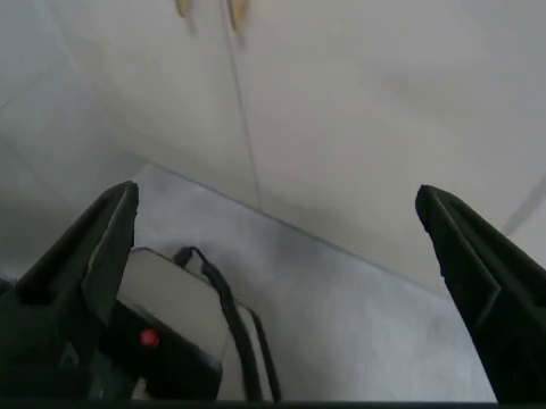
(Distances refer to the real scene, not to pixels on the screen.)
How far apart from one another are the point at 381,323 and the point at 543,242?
14.20 inches

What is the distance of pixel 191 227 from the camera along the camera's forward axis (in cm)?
92.3

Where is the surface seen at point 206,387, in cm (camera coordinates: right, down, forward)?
(-9.2, 25.5, 50.9)

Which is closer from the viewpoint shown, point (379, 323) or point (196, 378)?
point (196, 378)

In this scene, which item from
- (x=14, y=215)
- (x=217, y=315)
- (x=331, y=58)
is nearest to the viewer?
(x=331, y=58)

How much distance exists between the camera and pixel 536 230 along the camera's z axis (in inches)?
16.86

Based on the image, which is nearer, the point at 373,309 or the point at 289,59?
the point at 289,59

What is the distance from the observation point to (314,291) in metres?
0.791

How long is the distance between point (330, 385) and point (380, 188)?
40.7 cm

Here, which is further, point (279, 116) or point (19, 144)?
point (19, 144)

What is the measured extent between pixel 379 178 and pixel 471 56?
0.684ft

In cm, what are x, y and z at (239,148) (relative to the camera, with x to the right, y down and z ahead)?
(-5.9, -9.8, 64.8)

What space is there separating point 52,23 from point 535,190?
793 mm

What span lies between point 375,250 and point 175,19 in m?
0.485

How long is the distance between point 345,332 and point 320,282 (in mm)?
113

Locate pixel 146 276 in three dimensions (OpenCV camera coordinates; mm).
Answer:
(-222, 127, 638)

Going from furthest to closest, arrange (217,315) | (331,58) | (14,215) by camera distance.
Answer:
(14,215) → (217,315) → (331,58)

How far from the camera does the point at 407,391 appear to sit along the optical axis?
669mm

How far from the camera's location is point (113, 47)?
0.613m

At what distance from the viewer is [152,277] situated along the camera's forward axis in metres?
0.635

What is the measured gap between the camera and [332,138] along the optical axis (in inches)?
19.22

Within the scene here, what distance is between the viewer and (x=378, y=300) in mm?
753

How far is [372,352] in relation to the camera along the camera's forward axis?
27.96 inches
